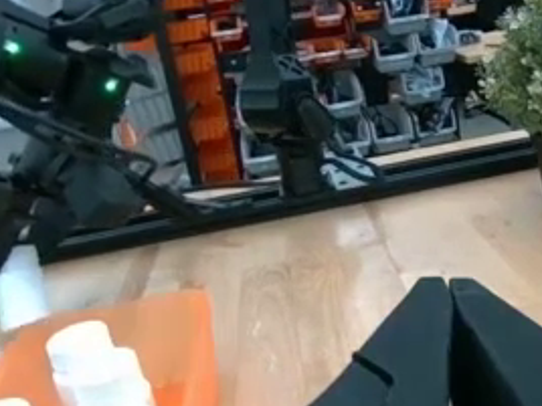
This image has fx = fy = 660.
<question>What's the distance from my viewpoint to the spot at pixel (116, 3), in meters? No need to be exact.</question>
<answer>0.57 meters</answer>
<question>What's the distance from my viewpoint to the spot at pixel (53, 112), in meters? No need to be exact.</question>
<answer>0.57 meters</answer>
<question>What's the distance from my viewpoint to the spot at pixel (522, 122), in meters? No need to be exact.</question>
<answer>0.61 meters</answer>
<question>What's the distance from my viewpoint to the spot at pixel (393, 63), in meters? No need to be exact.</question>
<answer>2.63 meters</answer>
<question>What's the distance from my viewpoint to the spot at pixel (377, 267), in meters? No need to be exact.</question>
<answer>0.62 meters</answer>
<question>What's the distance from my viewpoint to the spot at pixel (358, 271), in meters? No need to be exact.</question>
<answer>0.62 meters</answer>
